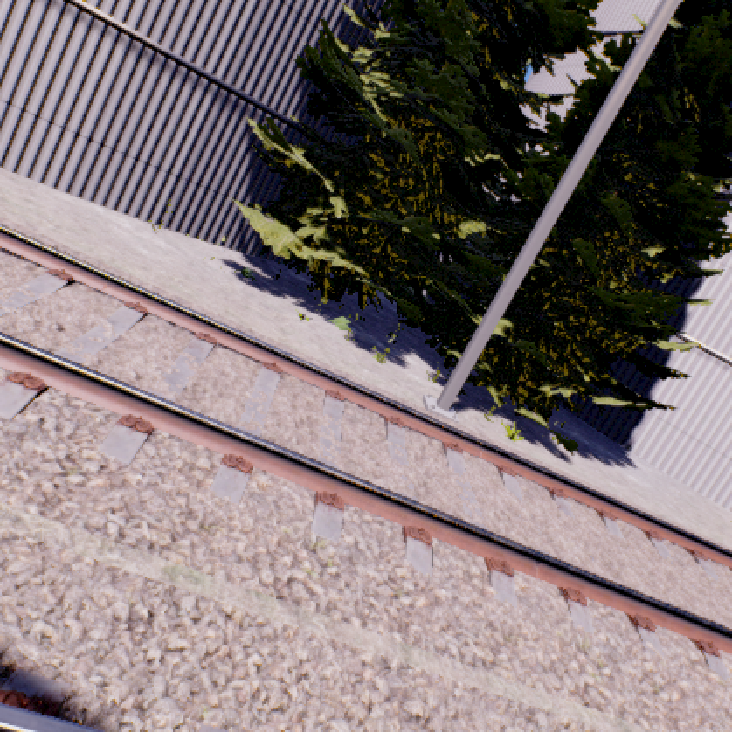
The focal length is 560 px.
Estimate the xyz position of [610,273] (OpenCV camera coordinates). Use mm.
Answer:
(4539, -1731, 9815)

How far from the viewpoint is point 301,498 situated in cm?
448

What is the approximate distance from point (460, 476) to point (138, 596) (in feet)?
12.6

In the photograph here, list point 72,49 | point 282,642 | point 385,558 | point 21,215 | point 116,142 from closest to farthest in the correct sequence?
point 282,642 → point 385,558 → point 21,215 → point 72,49 → point 116,142

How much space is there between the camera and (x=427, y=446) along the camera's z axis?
6623 millimetres

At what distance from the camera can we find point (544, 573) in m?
5.04

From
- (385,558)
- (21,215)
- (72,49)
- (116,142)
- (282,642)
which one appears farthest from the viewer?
(116,142)

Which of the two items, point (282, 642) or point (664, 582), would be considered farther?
point (664, 582)

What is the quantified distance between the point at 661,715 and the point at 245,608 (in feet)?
10.7

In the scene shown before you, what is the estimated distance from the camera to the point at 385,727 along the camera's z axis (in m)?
3.12

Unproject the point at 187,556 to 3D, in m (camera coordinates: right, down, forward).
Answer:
(-1.05, 1.12, 3.67)

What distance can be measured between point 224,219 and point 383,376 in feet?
15.9

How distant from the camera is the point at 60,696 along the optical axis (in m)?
2.51

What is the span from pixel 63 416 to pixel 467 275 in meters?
9.39

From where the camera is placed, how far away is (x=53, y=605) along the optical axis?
2933mm

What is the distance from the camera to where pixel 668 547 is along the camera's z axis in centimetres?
740

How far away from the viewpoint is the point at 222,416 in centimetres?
508

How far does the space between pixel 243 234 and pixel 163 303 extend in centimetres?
562

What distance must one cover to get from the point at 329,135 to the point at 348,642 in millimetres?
10122

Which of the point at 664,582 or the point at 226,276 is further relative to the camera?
the point at 226,276

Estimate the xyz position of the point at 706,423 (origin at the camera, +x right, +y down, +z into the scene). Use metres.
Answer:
(7.37, 1.22, 11.61)

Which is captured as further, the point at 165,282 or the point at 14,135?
the point at 14,135

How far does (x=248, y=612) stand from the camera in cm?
350
